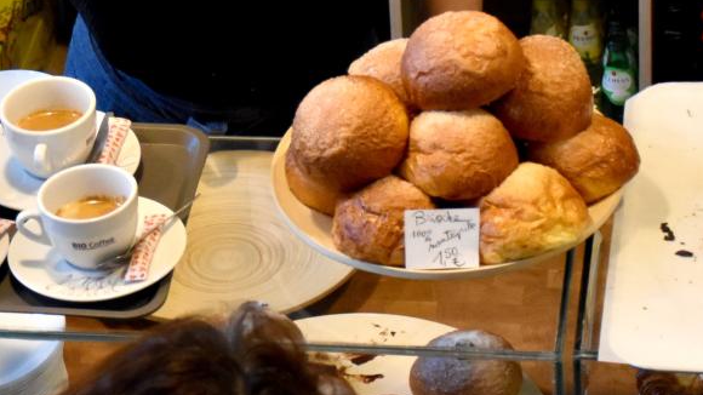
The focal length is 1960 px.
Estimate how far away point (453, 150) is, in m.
1.774
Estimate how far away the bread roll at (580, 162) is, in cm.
181.7
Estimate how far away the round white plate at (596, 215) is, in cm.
182.6
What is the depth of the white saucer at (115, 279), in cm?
188.0
